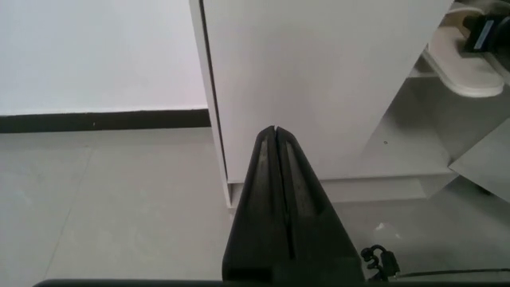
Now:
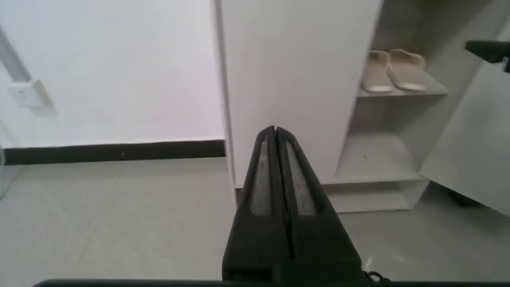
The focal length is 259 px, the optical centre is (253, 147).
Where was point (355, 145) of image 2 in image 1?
[375, 127]
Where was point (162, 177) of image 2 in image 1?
[142, 153]
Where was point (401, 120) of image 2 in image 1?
[438, 97]
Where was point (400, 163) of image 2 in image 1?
[429, 154]
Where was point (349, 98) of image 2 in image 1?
[388, 87]
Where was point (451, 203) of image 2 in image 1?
[476, 193]
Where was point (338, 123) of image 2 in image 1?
[365, 117]
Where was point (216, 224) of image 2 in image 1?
[204, 214]
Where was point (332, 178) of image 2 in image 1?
[345, 173]
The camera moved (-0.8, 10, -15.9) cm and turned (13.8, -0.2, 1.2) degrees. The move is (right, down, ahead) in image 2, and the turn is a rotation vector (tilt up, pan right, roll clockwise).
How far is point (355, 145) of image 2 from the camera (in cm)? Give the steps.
In image 1: (375, 127)
Lens distortion: small
Corrected for the turn = (375, 127) rotated by (-13.8, 0.2, -1.2) degrees = (377, 187)
Disparity in y = 187 − 145 = 42 px
Pixels from centre = 187 − 147 = 40 px
Depth = (focal length × move down − pixels from centre × move ahead) / disparity = (259 × 10 − 40 × (-15.9)) / 42 = (2590 − (-636)) / 42 = 3226 / 42 = 76.8 cm
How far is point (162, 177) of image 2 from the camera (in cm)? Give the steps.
In image 1: (142, 153)
Lens distortion: small
Corrected for the turn = (142, 153) rotated by (-13.8, 0.2, -1.2) degrees = (140, 219)
Disparity in y = 219 − 177 = 42 px
Pixels from centre = 219 − 147 = 72 px
Depth = (focal length × move down − pixels from centre × move ahead) / disparity = (259 × 10 − 72 × (-15.9)) / 42 = (2590 − (-1144.8)) / 42 = 3734.8 / 42 = 88.9 cm
